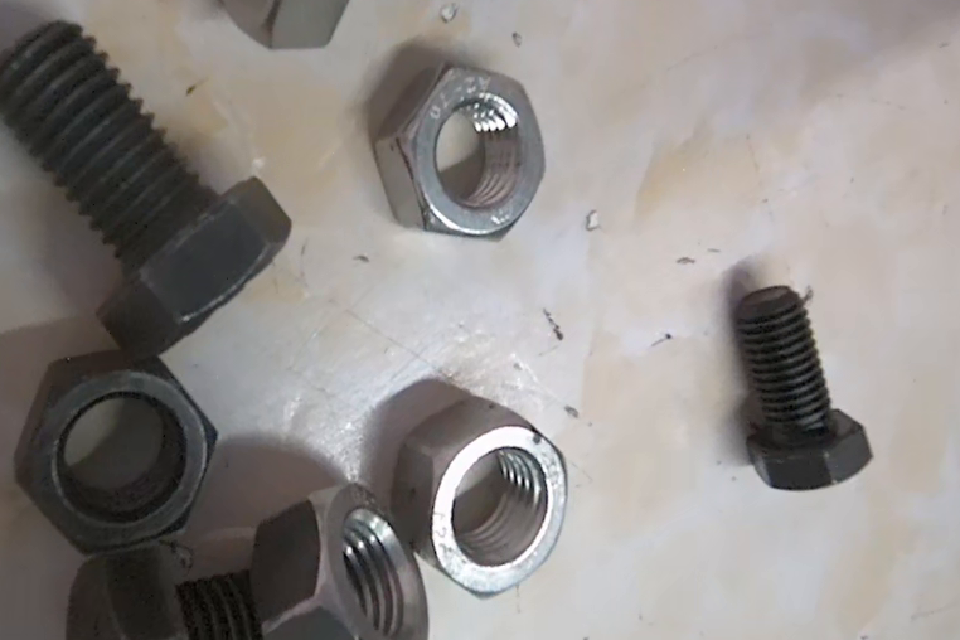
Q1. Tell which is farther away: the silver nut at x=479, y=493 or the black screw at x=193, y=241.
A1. The silver nut.

